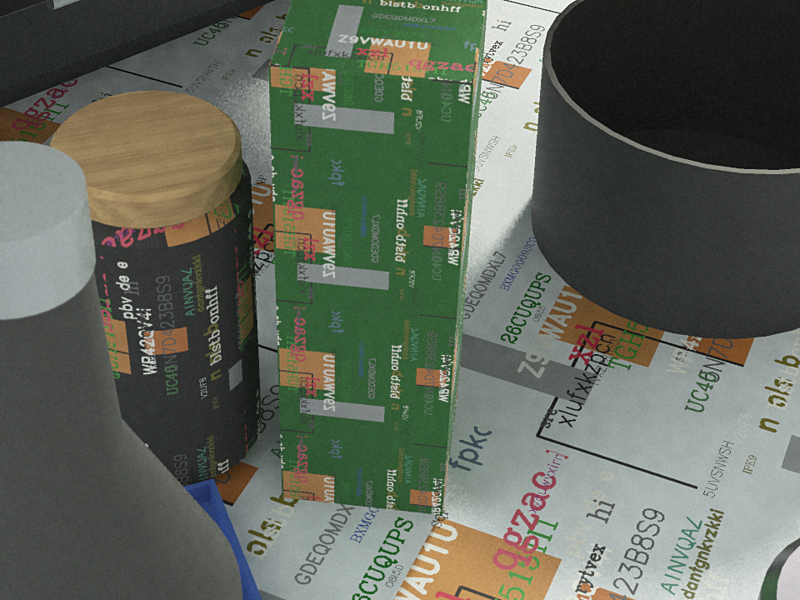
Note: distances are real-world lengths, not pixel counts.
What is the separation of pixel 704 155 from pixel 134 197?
0.38 meters

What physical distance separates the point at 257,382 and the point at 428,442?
7.8cm

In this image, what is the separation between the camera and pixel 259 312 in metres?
0.70

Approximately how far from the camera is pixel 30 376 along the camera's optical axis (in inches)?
10.87

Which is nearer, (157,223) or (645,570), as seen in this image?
(157,223)

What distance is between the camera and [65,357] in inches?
10.94

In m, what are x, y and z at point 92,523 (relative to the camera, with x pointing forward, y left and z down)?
(0.301, 0.061, 0.044)

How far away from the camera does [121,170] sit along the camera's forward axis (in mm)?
526

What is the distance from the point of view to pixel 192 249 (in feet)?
1.75

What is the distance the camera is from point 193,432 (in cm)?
59.0

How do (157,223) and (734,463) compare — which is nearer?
(157,223)

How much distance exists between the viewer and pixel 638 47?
774mm

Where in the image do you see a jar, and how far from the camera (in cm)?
(174,272), 53.5 cm

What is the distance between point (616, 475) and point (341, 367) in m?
0.14

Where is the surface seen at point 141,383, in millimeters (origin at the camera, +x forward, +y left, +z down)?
(569, 97, 31)

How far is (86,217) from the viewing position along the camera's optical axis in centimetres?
26.8

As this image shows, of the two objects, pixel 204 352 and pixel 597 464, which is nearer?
pixel 204 352
